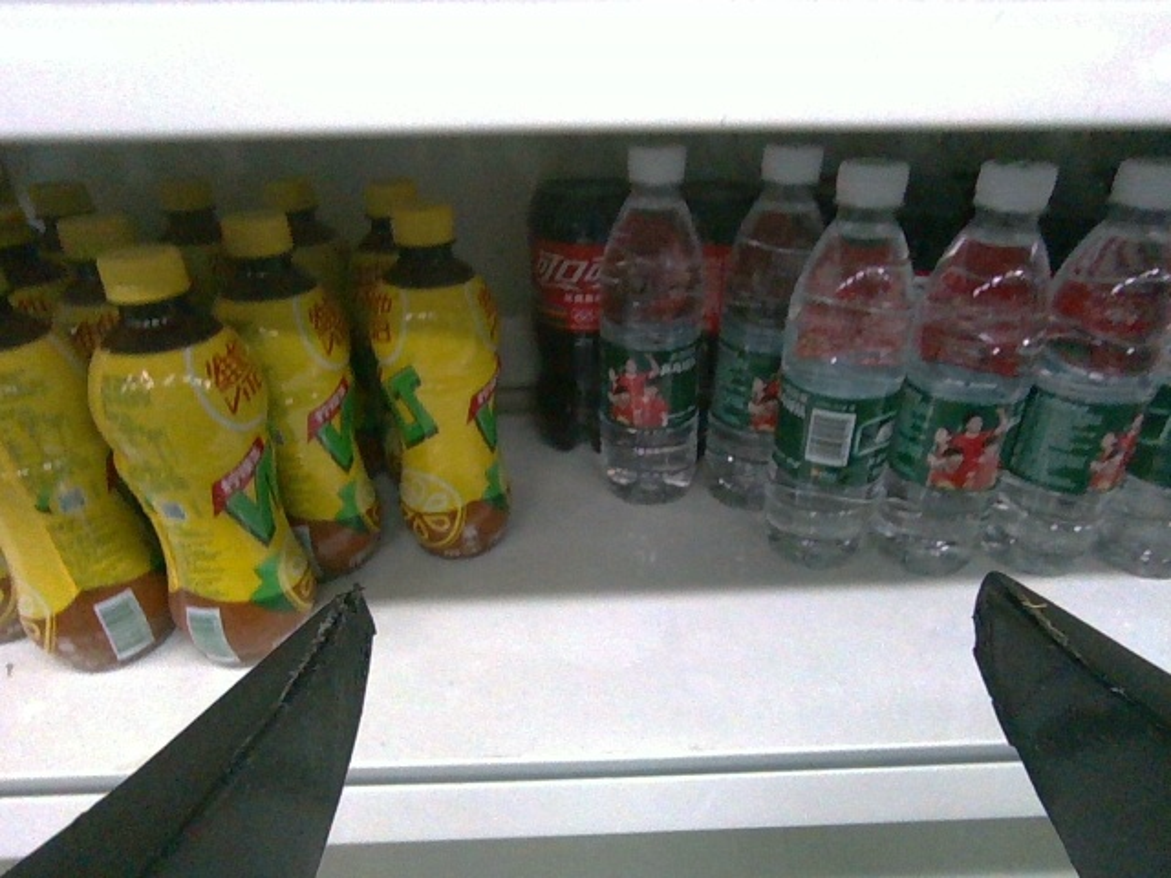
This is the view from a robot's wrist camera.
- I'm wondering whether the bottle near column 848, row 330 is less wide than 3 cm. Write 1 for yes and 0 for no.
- 0
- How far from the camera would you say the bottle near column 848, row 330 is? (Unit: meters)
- I'd estimate 0.364 m.
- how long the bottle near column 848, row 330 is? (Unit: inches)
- It's about 8.8 in long.
